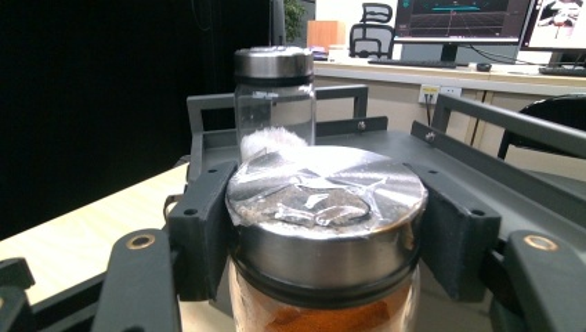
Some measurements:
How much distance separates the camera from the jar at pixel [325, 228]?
Measured from the camera, the jar at pixel [325, 228] is 6.7 cm away.

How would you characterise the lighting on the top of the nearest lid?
The top of the nearest lid is brightly lit and shows shiny reflections.

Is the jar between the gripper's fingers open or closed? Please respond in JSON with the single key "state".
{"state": "closed"}

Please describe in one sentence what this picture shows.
A black gripper holds a metal-lidded glass jar of orange-brown contents, with a second jar containing a white substance behind it, near a dark grey tray and a desk with monitors in the background.

